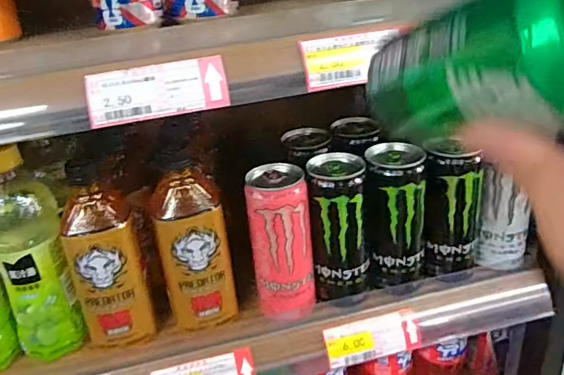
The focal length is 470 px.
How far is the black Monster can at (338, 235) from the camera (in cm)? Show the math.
Edges: (334, 151), (340, 299)
Physical span ≈ 14.2 cm
Apparent span = √((340 − 334)² + (299 − 151)²) = 148 px
Distance from the camera = focal length × physical span ÷ apparent span = 470 × 14.2 ÷ 148 = 45.1 cm
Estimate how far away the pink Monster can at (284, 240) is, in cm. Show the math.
Edges: (272, 163), (288, 317)
Physical span ≈ 14.8 cm
Apparent span = √((288 − 272)² + (317 − 163)²) = 155 px
Distance from the camera = focal length × physical span ÷ apparent span = 470 × 14.8 ÷ 155 = 44.9 cm
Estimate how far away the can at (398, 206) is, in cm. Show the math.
Edges: (394, 142), (394, 286)
Physical span ≈ 13.9 cm
Apparent span = 286 − 142 = 144 px
Distance from the camera = focal length × physical span ÷ apparent span = 470 × 13.9 ÷ 144 = 45.4 cm
